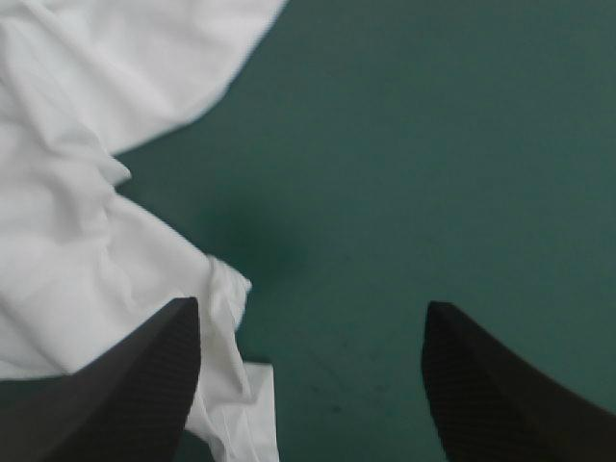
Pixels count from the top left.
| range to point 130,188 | 284 mm. |
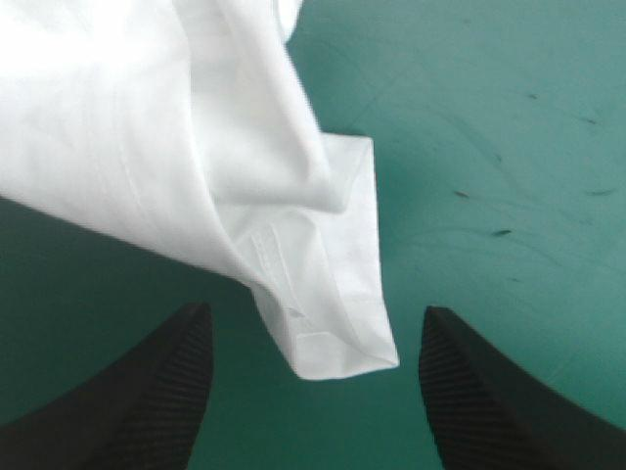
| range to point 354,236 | 153 mm. |
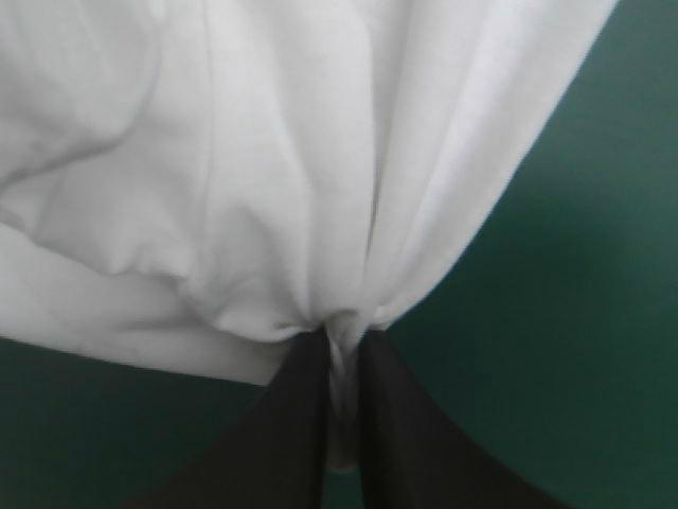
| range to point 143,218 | 108 mm. |
